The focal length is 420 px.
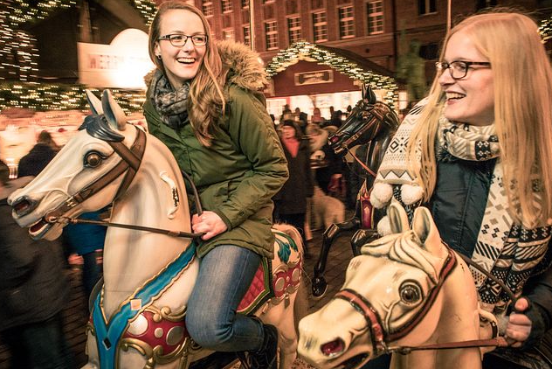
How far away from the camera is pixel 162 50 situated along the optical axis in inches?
73.2

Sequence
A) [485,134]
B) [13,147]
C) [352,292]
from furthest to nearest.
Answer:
1. [13,147]
2. [485,134]
3. [352,292]

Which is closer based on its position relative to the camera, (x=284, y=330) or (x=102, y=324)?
(x=102, y=324)

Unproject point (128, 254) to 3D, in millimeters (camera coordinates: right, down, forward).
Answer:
(-592, 279, 1698)

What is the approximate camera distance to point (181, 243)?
1.80 metres

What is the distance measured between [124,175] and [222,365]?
2.01 m

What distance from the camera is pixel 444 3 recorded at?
235 centimetres

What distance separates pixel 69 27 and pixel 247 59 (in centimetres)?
134

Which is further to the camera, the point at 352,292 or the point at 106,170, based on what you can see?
the point at 106,170

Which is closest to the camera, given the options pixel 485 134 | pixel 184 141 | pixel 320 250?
pixel 485 134

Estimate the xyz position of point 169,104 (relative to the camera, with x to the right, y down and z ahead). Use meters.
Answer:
(-0.46, -0.34, 1.81)

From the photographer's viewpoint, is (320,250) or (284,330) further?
(320,250)

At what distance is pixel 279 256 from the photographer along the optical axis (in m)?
2.20

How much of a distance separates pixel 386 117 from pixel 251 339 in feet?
5.41

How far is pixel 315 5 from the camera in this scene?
9.59 feet

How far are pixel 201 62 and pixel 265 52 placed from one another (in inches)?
58.6

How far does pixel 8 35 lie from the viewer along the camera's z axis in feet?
7.65

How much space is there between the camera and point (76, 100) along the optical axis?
8.51 feet

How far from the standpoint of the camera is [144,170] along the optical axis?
1.69 m

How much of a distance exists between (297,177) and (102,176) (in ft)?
8.14

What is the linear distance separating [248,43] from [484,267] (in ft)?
8.06

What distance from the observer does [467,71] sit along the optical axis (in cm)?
130

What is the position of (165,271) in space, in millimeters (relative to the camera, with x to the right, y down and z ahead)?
(-460, 361, 1755)
